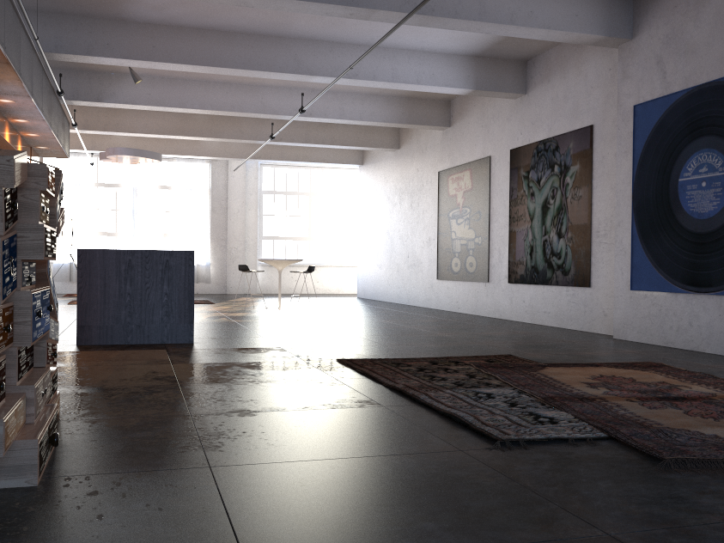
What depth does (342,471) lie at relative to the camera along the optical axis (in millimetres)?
3023

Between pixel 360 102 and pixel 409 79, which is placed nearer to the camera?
pixel 409 79

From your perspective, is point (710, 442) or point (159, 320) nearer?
point (710, 442)

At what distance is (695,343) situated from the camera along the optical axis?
25.3 feet

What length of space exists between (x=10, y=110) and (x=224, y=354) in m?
4.93

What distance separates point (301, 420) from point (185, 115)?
42.2 ft

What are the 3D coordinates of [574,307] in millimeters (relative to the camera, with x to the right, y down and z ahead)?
(2873, 481, 10226)

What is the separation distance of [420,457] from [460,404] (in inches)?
48.0

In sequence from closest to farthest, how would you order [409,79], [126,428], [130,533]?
[130,533]
[126,428]
[409,79]

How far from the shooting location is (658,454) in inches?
127

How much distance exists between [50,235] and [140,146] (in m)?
15.6

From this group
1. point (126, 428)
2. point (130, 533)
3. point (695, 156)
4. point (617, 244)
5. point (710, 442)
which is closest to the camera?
point (130, 533)

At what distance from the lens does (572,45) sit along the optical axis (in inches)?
408

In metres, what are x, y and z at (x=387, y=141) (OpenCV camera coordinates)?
(0.57, -2.91, 17.06)

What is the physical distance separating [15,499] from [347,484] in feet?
3.81

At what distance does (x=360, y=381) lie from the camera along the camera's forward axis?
17.8ft

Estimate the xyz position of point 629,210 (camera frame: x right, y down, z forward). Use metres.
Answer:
(3.09, -0.70, 8.75)

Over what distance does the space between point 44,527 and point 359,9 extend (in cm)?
659

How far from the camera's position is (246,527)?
237 centimetres

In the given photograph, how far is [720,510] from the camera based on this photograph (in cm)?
257

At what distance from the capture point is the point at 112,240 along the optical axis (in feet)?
68.4

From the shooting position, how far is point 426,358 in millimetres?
6721

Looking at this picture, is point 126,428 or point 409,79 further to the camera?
point 409,79
